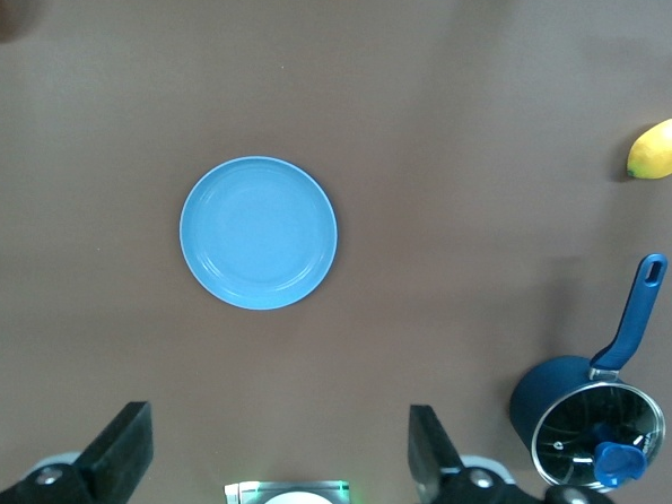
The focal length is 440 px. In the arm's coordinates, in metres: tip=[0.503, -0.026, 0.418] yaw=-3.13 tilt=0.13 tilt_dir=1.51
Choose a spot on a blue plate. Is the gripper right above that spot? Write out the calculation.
Blue plate: pixel (259, 232)
Going straight down, the gripper lands at: (304, 224)
Offset right in the image ≈ -0.059 m
Offset up in the image ≈ -0.008 m
Image right, in the arm's axes = (cos(yaw), sin(yaw)) = (cos(-3.13), sin(-3.13)) = (-1.000, -0.012)
Image up, in the arm's axes = (-sin(yaw), cos(yaw)) = (0.012, -1.000)
Move = offset right × image right + offset up × image up = -0.059 × (-1.000, -0.012) + (-0.008) × (0.012, -1.000) = (0.059, 0.009) m
New position = tip + move = (0.503, -0.026) + (0.059, 0.009) = (0.562, -0.017) m
Distance to move = √(0.059² + 0.009²) = 0.060 m
Lined up (within 0.02 m)? 0.060 ≥ 0.02, so no
